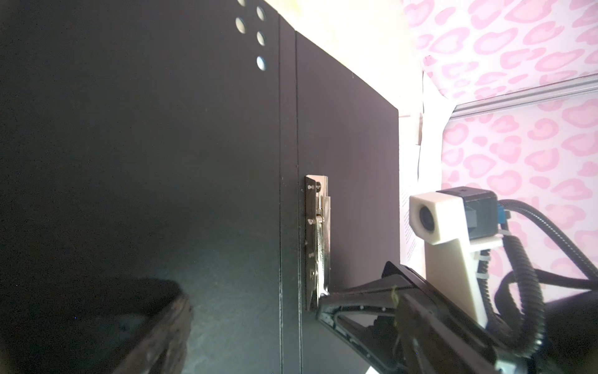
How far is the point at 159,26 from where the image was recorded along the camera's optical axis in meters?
0.092

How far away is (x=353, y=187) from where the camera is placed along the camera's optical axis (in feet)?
0.737

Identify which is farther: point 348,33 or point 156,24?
point 348,33

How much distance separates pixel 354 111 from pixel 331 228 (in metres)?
0.126

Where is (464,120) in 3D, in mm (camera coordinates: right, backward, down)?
(585, -703, -210)

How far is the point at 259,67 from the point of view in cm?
13.4

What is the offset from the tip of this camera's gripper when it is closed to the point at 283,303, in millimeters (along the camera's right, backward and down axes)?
(-4, -52, 25)

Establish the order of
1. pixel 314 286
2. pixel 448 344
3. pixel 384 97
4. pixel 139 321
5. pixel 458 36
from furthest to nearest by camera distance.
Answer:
pixel 458 36
pixel 384 97
pixel 314 286
pixel 139 321
pixel 448 344

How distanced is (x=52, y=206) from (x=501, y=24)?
28.02 inches

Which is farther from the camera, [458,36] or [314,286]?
[458,36]

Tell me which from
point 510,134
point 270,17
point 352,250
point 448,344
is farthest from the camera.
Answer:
point 510,134

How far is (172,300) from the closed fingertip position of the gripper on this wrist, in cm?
5.3

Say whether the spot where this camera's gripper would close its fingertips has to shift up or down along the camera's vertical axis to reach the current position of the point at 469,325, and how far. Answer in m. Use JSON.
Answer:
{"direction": "down", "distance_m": 0.033}

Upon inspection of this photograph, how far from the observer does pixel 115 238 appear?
3.16 inches

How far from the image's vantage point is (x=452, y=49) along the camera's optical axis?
502 millimetres

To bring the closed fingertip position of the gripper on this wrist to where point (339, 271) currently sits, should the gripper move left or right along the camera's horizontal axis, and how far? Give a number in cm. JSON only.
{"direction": "right", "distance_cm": 4.8}

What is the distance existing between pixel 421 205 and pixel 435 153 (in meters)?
0.570

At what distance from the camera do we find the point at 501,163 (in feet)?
2.050

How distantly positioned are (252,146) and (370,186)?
7.13 inches

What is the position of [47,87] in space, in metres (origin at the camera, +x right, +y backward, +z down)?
(-0.080, -0.068, -0.031)

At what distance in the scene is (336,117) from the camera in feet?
0.665

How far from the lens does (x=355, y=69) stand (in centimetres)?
23.9

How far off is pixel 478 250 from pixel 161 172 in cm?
19.3

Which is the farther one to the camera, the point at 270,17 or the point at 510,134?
the point at 510,134

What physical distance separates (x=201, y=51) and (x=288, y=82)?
0.212 ft

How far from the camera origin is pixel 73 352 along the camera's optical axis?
0.235 ft

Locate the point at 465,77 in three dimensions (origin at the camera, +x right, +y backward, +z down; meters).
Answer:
(0.486, -0.580, -0.285)
